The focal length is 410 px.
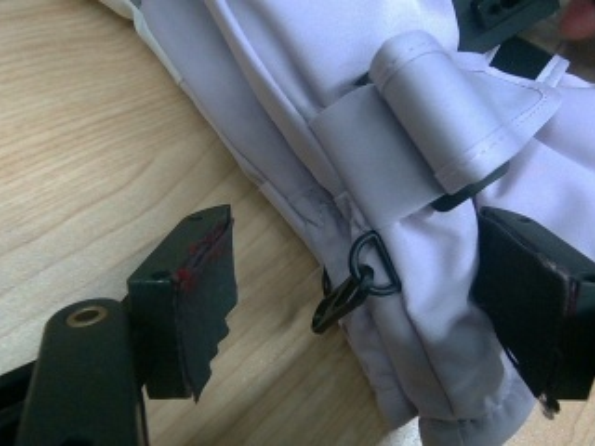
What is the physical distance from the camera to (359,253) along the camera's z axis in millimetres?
87

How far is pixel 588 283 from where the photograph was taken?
0.06 meters

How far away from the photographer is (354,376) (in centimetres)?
10.8

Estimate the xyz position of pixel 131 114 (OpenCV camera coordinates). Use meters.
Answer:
(-0.051, -0.033, 0.126)

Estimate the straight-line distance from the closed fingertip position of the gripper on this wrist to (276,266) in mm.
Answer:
22

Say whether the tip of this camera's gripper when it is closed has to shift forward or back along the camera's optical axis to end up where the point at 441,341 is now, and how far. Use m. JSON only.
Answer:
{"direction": "back", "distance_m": 0.029}

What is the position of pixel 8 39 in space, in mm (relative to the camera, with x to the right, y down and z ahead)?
(-89, -57, 128)

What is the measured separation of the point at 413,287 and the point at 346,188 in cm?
2.5

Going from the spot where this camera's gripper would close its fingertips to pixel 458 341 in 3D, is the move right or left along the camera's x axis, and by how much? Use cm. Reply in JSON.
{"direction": "right", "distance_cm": 2.0}

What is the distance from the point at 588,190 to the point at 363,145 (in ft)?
0.20

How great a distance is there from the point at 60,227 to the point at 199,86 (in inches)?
2.07

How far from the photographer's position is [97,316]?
0.211 feet

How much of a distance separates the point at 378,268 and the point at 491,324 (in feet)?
0.09

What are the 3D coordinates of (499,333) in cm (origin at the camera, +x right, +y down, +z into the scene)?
(4.3, 2.3, 8.3)

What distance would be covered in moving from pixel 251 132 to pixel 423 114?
46 mm

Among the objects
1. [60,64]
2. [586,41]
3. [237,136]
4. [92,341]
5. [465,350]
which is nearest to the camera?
[92,341]

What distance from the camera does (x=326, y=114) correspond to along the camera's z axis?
8.0 centimetres

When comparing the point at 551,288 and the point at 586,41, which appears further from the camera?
the point at 586,41

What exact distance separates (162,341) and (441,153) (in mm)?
58

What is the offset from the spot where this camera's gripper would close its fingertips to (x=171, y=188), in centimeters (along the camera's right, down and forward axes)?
(-5.1, -1.8, 0.6)

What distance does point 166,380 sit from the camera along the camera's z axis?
68 mm

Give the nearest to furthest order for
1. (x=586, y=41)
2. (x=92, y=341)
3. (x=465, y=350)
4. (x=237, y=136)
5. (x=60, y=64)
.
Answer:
(x=92, y=341)
(x=465, y=350)
(x=237, y=136)
(x=60, y=64)
(x=586, y=41)

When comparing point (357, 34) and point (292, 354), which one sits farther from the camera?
point (292, 354)

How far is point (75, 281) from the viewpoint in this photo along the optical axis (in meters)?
0.10

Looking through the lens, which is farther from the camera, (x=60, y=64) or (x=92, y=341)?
(x=60, y=64)

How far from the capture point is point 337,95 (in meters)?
0.08

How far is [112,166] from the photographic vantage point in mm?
118
